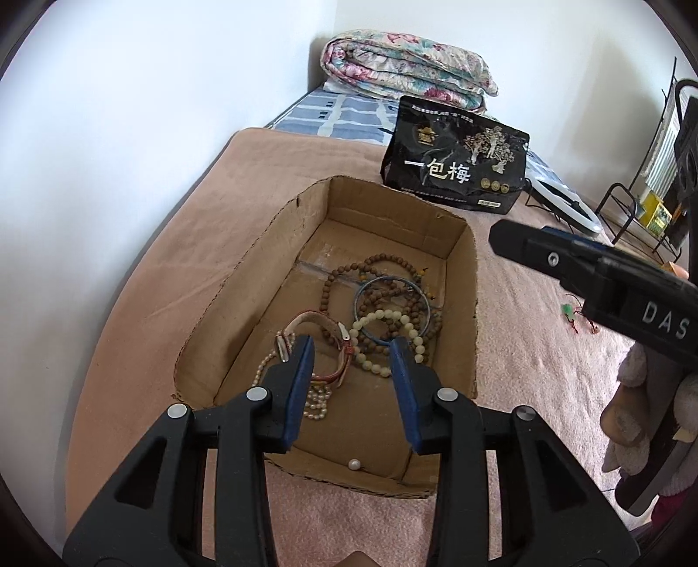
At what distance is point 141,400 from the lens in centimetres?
15.6

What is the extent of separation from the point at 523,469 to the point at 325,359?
177 millimetres

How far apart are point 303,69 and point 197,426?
1063mm

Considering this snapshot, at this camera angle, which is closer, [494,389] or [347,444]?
[347,444]

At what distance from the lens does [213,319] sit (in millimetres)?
165

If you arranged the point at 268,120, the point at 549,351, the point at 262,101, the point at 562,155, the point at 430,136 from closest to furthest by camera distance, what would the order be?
the point at 549,351, the point at 430,136, the point at 262,101, the point at 268,120, the point at 562,155

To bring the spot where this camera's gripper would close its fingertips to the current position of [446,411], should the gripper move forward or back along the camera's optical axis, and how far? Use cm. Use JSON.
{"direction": "back", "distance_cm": 6.3}

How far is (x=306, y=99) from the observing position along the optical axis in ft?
2.664

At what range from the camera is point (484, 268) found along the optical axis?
31.3 cm

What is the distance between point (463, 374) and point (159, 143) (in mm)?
409

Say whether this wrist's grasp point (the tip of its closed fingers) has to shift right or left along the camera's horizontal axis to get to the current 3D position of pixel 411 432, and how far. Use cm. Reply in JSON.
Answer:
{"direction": "right", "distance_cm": 1.8}

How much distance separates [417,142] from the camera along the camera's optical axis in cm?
34.1

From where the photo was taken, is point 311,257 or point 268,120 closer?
point 311,257

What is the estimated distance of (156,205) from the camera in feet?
0.922

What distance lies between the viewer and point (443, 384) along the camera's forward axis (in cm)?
18.2

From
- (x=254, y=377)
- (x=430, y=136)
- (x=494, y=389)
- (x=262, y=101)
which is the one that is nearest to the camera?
(x=254, y=377)

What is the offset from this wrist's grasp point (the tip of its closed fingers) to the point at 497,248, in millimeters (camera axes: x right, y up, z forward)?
(70, 48, -17)

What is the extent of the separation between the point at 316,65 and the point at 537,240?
123.8 cm

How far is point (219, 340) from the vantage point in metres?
0.172

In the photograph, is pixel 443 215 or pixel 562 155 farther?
pixel 562 155

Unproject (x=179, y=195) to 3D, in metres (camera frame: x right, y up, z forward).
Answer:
(-0.253, 0.119, 0.331)

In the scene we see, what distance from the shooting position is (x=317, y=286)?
0.839 feet

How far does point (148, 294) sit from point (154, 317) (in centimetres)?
3.1

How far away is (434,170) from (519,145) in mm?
166

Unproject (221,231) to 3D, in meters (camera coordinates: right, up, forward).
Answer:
(-0.153, 0.052, 0.291)

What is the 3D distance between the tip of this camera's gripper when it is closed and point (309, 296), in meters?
0.124

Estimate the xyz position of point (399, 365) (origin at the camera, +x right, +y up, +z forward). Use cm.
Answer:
(1.9, -3.4, 9.8)
